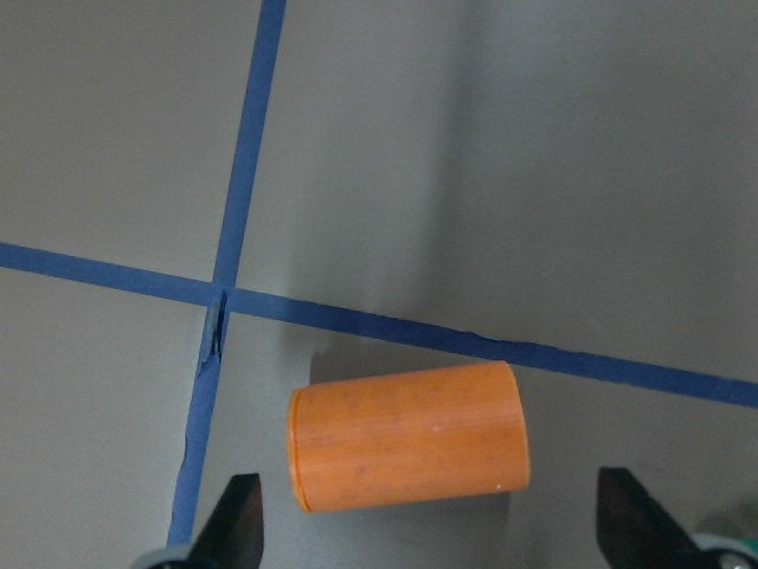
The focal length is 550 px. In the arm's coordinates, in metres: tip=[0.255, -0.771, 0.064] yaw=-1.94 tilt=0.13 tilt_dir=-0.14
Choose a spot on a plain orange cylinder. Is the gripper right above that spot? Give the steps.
Plain orange cylinder: pixel (405, 438)
Going straight down, the gripper lands at: (422, 462)
Gap right in the picture ≈ -0.005 m
Gap up in the picture ≈ 0.008 m
Picture right, in the arm's axes = (cos(yaw), sin(yaw)) = (cos(-1.94), sin(-1.94)) = (-0.361, -0.933)
Picture up, in the arm's axes = (-sin(yaw), cos(yaw)) = (0.933, -0.361)
Move = gap right * picture right + gap up * picture up = -0.005 * (-0.361, -0.933) + 0.008 * (0.933, -0.361) = (0.009, 0.002) m
Goal = tip + move = (0.255, -0.771) + (0.009, 0.002) = (0.264, -0.769) m
Distance to move = sqrt(0.009^2 + 0.002^2) = 0.009 m
Lined up (within 0.02 m)? 0.009 < 0.02, so yes
